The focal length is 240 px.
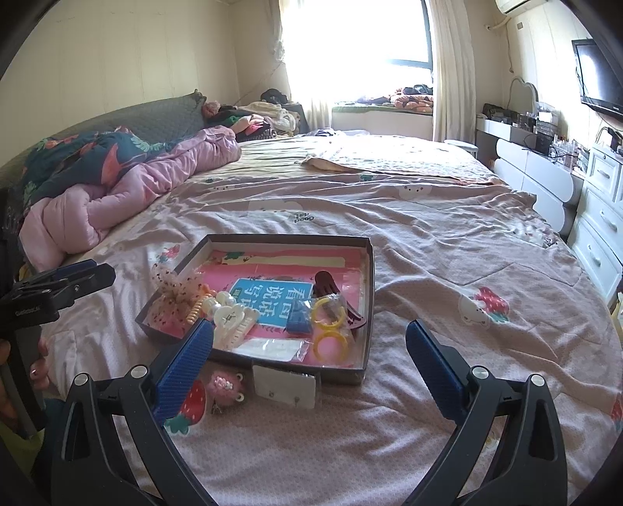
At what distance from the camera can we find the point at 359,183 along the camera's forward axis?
643 millimetres

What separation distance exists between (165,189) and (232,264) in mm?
729

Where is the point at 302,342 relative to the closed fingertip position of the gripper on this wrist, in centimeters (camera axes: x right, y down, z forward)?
(-0.7, 5.3, 10.5)

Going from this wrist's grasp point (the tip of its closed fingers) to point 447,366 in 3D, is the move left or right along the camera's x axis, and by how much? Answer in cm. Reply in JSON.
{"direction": "right", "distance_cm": 5.0}

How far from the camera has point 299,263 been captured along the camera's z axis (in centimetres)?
39.1

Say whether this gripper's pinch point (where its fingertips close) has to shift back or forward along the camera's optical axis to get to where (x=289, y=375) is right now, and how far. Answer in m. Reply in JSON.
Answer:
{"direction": "forward", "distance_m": 0.072}

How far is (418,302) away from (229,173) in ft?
3.234

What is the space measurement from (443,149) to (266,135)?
151.4 cm

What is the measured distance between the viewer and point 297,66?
217.1cm

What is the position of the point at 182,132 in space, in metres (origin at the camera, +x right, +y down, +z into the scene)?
(-1.094, -1.068, 1.658)

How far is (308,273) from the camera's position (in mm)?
368

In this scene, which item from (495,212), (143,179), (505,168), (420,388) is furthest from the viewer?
(505,168)

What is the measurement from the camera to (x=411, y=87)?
212.0 centimetres

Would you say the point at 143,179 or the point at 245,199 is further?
the point at 143,179

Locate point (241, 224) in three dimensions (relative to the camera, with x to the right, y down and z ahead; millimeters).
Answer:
(-152, -70, 526)

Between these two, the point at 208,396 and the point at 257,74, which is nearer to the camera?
the point at 208,396

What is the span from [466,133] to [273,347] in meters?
2.885

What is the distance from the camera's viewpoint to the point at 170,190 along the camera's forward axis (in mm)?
898

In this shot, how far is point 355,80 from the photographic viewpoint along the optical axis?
7.639ft

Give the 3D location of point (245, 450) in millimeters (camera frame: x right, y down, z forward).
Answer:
(-58, 180, 160)

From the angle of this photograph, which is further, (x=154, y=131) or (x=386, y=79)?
(x=386, y=79)

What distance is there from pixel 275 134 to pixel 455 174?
5.973 ft

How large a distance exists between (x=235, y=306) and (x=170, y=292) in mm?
114

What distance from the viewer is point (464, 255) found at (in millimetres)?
349

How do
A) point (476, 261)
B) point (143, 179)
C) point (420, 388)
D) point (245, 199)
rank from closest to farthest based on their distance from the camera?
1. point (420, 388)
2. point (476, 261)
3. point (245, 199)
4. point (143, 179)

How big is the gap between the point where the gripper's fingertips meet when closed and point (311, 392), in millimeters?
112

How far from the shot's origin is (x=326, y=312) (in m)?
0.259
